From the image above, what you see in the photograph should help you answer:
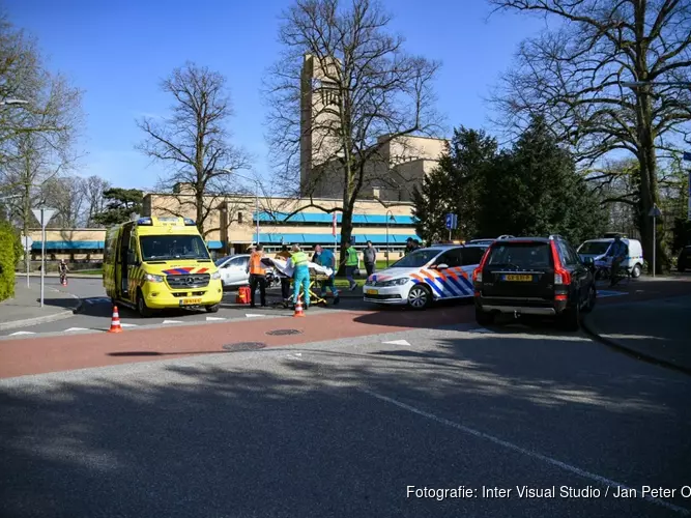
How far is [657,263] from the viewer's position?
2804 centimetres

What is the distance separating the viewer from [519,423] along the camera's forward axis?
200 inches

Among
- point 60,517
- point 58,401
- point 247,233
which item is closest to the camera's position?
point 60,517

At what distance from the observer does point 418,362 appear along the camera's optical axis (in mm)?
7953

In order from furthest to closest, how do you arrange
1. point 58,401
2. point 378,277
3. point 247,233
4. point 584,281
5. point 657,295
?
point 247,233 > point 657,295 > point 378,277 > point 584,281 > point 58,401

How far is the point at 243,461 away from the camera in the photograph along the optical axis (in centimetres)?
415

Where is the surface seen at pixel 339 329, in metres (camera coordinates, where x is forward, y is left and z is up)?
(11.37, 0.13, -1.47)

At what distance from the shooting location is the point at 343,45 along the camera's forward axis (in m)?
27.2

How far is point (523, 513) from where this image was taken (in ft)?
11.1

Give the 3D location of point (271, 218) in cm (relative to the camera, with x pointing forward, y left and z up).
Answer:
(2885, 388, 216)

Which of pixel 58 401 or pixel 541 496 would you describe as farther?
pixel 58 401

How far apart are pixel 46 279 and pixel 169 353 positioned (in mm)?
38369

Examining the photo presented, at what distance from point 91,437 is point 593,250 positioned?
2526cm

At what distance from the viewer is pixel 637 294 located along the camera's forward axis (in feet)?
59.8

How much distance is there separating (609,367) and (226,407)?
5.30m

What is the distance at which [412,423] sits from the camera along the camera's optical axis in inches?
200

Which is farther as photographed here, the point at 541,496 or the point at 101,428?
the point at 101,428

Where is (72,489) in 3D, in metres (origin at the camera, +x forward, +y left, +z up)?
(3.68, 1.85, -1.56)

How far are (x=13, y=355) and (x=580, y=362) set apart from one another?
8.96 m

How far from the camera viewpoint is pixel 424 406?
5629mm

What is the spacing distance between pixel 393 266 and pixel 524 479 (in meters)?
11.5

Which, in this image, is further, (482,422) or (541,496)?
(482,422)

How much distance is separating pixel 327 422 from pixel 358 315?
8.82 meters
